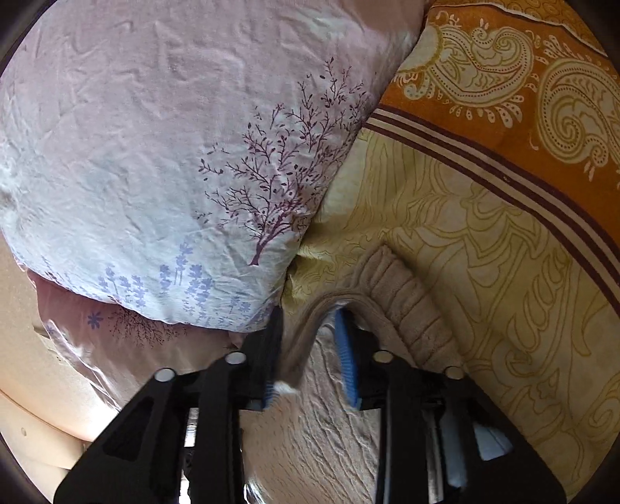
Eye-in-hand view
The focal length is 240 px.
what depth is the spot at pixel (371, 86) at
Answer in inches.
4.0 inches
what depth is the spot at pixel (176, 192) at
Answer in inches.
4.1 inches
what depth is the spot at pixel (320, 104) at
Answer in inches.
3.9 inches
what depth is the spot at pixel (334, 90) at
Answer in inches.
3.8 inches
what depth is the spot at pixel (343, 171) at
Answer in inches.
5.7 inches
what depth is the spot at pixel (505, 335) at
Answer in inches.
2.5 inches
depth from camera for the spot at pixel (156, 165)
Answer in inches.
3.5 inches
